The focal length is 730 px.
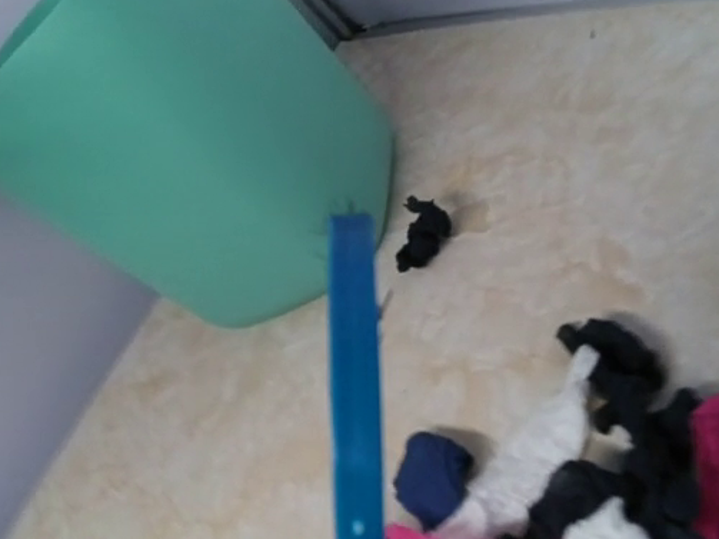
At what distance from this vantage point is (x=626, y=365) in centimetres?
31.2

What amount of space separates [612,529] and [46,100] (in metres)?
0.34

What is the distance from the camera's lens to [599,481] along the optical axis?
0.918 ft

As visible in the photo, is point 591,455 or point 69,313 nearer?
point 591,455

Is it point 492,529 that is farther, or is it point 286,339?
point 286,339

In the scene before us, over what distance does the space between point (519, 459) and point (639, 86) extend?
24.3 cm

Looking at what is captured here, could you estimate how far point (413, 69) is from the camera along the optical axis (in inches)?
24.66

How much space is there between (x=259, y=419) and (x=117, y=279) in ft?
1.01

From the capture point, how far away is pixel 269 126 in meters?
0.43

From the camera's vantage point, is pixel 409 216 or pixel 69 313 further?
pixel 69 313

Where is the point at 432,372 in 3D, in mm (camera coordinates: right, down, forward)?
(41, 58, 405)

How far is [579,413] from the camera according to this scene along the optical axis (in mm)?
321

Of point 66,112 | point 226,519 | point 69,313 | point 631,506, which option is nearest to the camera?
point 631,506

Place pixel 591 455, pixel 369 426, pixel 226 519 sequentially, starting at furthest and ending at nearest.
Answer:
pixel 226 519
pixel 591 455
pixel 369 426

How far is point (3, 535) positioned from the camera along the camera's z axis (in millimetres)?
675

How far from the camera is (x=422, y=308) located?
0.44m

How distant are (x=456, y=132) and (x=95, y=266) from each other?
0.39 m

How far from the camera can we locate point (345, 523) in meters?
0.10

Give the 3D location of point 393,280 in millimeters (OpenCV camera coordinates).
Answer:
(22, 7, 474)

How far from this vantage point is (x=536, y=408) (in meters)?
0.35

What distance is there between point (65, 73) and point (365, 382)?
1.046 ft

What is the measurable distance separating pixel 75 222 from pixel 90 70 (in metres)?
0.12

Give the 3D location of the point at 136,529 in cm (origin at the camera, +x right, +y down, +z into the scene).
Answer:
(-16.3, 19.1, 50.5)
